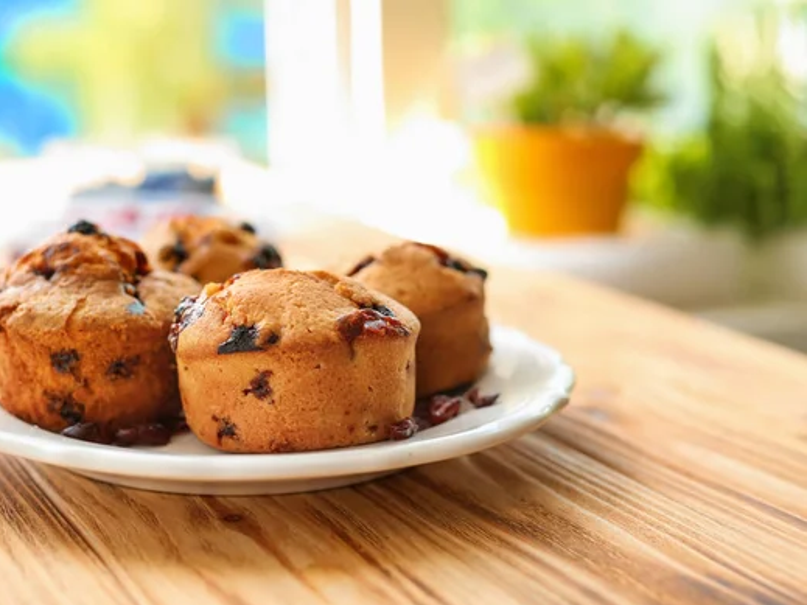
Input: Any idea how wide the blueberry muffin located at <294, 363> is?
Output: 6.7 centimeters
Input: will need to grip the yellow flower pot located at <557, 178>, how wide is it
Output: 11.9 centimeters
Input: Depth reading at the yellow flower pot located at <557, 178>?
Output: 150.0 centimeters
